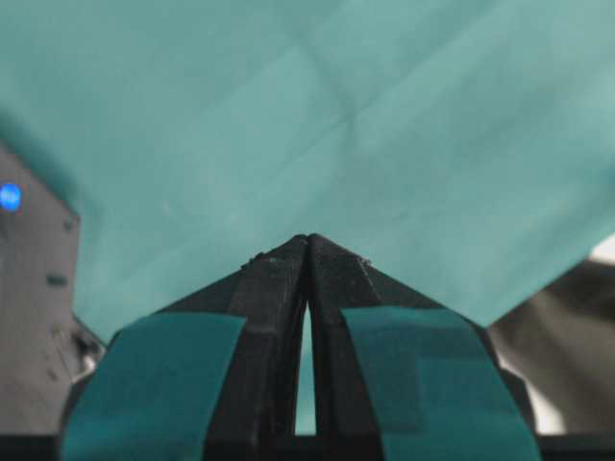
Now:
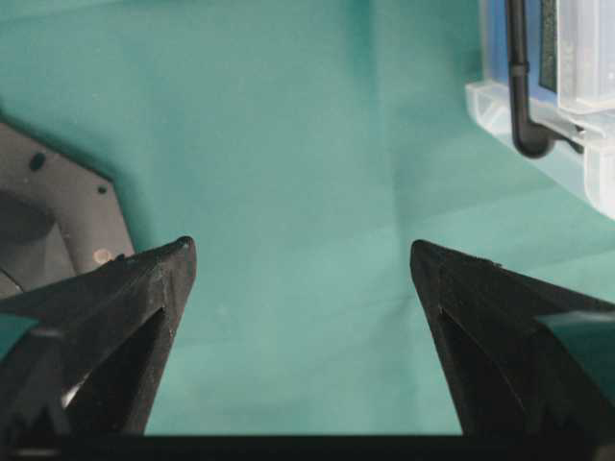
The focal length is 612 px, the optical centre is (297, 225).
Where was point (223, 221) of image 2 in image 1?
[118, 111]
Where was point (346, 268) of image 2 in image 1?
[271, 108]
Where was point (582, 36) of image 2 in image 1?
out of view
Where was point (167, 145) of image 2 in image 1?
[18, 52]
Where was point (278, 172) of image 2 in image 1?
[146, 33]
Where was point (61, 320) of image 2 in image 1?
on the gripper
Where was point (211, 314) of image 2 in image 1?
[159, 215]
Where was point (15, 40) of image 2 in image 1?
out of view
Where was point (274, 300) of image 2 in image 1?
[214, 173]
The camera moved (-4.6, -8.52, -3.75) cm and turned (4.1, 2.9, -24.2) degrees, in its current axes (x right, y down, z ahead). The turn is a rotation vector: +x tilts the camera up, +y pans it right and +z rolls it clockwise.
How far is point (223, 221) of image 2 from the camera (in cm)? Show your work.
Match in image 1: (118, 111)
Lens distortion: small
Without the rotation = (118, 111) rotated by (-4.1, -2.9, 24.2) degrees = (141, 84)
Disparity in y = 84 - 221 = -137 px
Pixels from centre = 84 - 225 = -141 px
Depth = (focal length · move down - pixels from centre · move ahead) / disparity = (612 · (-8.52) - (-141) · (-3.75)) / (-137) = (-5214.24 - 528.75) / (-137) = -5742.99 / (-137) = 41.9 cm
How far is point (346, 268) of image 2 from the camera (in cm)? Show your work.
Match in image 1: (271, 108)
Lens distortion: small
Without the rotation = (271, 108) rotated by (-4.1, -2.9, 24.2) degrees = (282, 145)
Disparity in y = 145 - 268 = -123 px
Pixels from centre = 145 - 225 = -80 px
Depth = (focal length · move down - pixels from centre · move ahead) / disparity = (612 · (-8.52) - (-80) · (-3.75)) / (-123) = (-5214.24 - 300) / (-123) = -5514.24 / (-123) = 44.8 cm
